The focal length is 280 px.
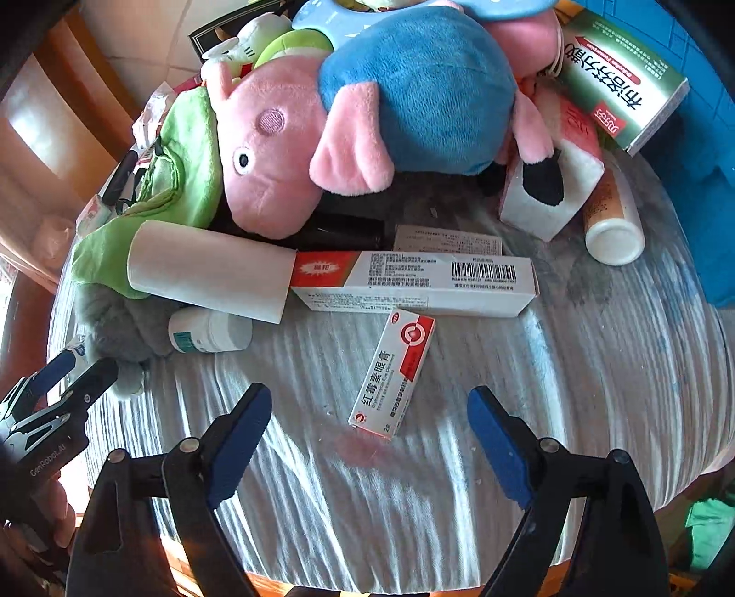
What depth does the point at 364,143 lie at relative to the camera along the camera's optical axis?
4.30 inches

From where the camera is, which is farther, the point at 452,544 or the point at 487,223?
the point at 487,223

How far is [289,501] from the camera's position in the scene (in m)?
0.144

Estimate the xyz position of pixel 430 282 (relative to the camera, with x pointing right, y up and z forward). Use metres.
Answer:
(0.032, 0.014, 0.138)

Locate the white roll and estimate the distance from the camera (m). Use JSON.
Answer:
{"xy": [212, 271], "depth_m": 0.133}

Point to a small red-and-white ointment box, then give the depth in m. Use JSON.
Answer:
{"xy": [393, 372], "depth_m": 0.149}

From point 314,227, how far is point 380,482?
15.7cm

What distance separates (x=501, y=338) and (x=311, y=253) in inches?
4.92

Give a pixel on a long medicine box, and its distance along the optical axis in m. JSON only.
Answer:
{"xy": [414, 285], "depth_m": 0.139}

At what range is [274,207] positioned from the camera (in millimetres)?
137

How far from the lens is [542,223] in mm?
165

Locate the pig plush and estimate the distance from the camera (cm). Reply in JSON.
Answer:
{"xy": [359, 115], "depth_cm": 10.0}

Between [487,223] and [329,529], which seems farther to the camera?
[487,223]

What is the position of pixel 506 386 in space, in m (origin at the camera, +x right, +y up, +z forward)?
(0.083, -0.045, 0.150)

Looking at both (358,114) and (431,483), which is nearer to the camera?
(358,114)

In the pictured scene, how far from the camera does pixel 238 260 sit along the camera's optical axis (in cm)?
13.8

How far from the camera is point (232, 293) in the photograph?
0.458 feet

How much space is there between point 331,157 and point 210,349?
142 millimetres

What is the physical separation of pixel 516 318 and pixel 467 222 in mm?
79

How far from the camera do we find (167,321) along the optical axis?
16.7 centimetres

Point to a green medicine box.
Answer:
(620,78)

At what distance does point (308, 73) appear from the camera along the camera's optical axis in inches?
4.10
